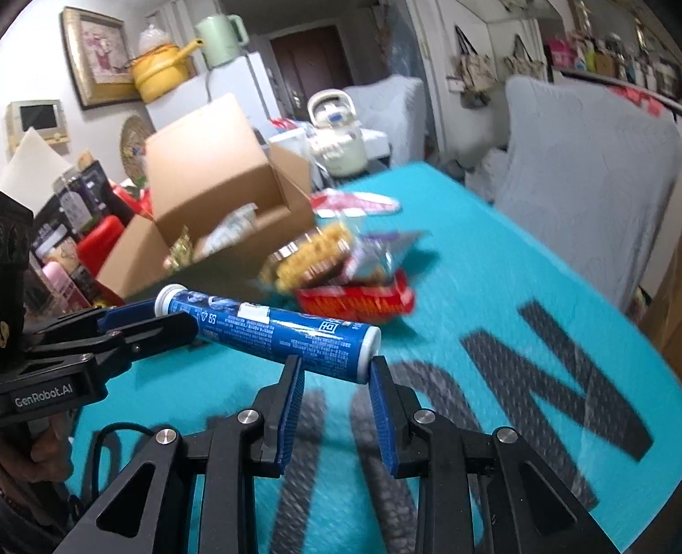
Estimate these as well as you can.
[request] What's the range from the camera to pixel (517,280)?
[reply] 8.9 inches
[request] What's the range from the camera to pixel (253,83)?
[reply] 33.7 inches
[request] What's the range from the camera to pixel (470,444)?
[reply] 2.6 inches
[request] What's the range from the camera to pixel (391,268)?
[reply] 9.9 inches
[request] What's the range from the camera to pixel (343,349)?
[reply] 4.5 inches
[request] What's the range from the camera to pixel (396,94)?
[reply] 24.2 inches
